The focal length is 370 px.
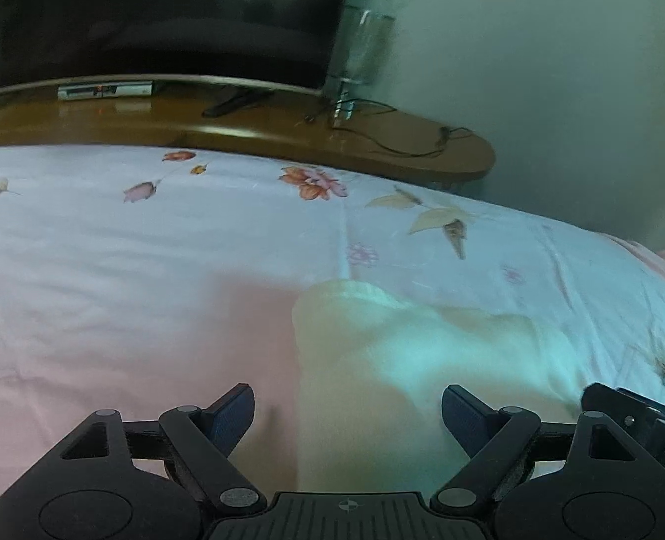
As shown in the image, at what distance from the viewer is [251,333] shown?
0.699ft

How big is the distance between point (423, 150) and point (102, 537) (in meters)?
0.827

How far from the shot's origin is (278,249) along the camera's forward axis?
0.910 ft

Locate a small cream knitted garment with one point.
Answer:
(428, 356)

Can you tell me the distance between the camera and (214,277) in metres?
0.241

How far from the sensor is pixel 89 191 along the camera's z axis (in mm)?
281

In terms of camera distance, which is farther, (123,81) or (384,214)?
(123,81)

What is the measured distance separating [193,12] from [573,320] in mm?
815

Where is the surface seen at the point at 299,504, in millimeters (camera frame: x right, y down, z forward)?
(-6, 42, 58)

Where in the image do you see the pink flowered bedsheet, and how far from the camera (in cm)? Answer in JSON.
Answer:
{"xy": [125, 280], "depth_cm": 21.8}

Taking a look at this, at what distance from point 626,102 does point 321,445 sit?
1.428m

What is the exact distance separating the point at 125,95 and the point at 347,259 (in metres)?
0.740

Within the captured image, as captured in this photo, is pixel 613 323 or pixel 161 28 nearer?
pixel 613 323

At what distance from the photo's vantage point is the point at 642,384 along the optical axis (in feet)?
0.823

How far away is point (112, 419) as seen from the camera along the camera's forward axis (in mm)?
82

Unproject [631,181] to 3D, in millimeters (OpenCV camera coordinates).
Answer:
(1154, -376, 1070)

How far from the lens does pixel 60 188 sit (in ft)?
0.901

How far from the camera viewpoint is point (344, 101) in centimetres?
85.8

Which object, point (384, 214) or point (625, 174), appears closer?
point (384, 214)
